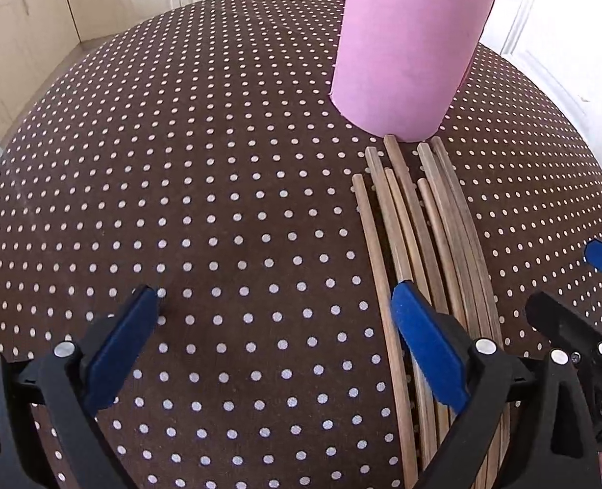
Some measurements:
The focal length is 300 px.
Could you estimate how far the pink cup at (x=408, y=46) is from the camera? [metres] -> Roughly 0.111 metres
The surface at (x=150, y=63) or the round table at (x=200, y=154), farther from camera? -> The surface at (x=150, y=63)
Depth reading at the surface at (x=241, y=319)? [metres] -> Roughly 0.109 metres
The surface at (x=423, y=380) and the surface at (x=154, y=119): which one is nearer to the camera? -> The surface at (x=423, y=380)
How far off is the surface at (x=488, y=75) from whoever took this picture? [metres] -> Roughly 0.222 metres
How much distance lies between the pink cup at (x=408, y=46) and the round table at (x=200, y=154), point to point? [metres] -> Roughly 0.115 metres
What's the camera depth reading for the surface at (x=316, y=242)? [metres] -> Roughly 0.126 metres
